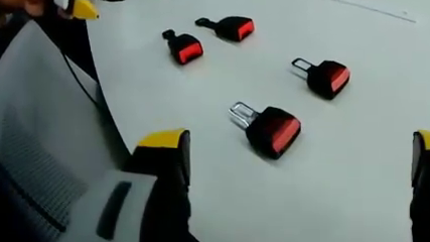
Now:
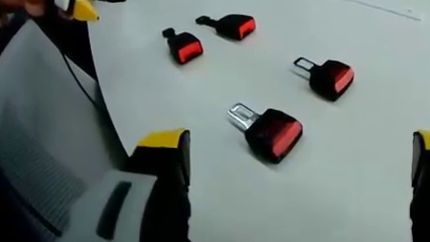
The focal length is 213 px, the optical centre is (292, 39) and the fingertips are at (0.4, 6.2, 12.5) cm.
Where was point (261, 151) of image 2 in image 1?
[261, 148]
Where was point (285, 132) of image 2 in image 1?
[284, 129]
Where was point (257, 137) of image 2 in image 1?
[257, 134]
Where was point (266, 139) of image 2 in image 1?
[266, 136]
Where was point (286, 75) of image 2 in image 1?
[284, 75]
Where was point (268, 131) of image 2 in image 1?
[268, 128]
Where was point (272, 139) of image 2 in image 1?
[272, 136]
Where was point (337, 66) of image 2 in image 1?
[334, 66]
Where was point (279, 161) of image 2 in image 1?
[278, 157]
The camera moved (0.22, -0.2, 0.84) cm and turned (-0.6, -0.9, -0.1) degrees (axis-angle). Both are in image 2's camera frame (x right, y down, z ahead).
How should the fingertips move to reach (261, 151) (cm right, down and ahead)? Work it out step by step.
In image 1: (261, 148)
Lens distortion: too large to triangulate
Depth ≈ 19.2 cm
Right of the camera ≈ -3.1 cm
Down from the camera ≈ 11.3 cm
From the fingertips = (right, down, depth) − fingertips = (-3.1, 11.3, 19.2) − (0.4, 6.2, 12.5) = (-3.5, 5.1, 6.7) cm
Is that point where the fingertips would close? no
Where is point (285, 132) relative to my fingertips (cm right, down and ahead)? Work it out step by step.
In image 1: (284, 129)
Lens distortion: small
With the camera's turn undone = (284, 129) rotated by (0.6, 0.9, 0.1) degrees = (287, 126)
Shift in y = 126 − 132 = -6 px, too small to triangulate
Depth ≈ 19.8 cm
Right of the camera ≈ -0.7 cm
Down from the camera ≈ 9.2 cm
From the fingertips = (right, down, depth) − fingertips = (-0.7, 9.2, 19.8) − (0.4, 6.2, 12.5) = (-1.1, 3.0, 7.3) cm
Is that point where the fingertips would close? no
